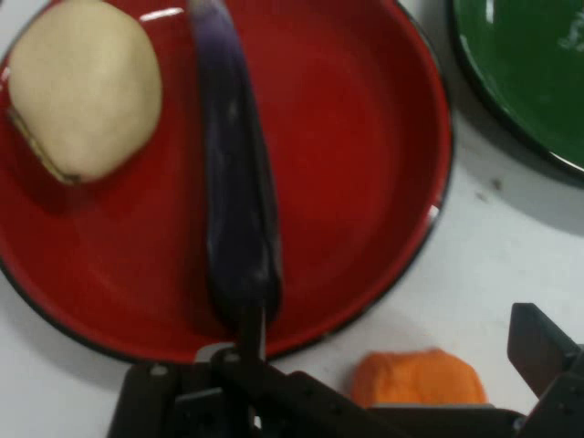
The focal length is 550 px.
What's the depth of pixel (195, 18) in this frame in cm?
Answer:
That's 29.9 cm.
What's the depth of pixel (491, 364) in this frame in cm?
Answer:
That's 26.8 cm.
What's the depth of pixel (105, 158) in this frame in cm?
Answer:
That's 27.3 cm.
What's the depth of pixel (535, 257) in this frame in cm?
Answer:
That's 28.4 cm.
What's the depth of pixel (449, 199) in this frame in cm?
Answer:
That's 29.5 cm.
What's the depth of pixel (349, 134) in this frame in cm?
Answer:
That's 30.8 cm.
